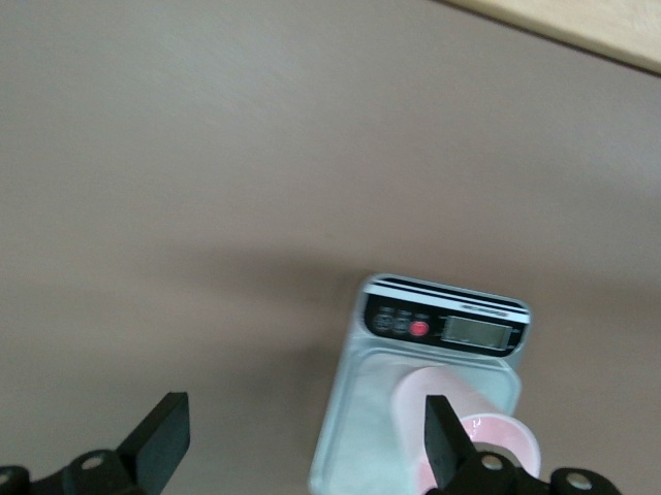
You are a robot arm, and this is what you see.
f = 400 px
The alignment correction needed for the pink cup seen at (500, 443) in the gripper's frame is 0.10 m right and 0.05 m down.
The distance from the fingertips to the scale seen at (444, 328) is 0.18 m.
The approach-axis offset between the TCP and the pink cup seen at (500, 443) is 0.06 m.
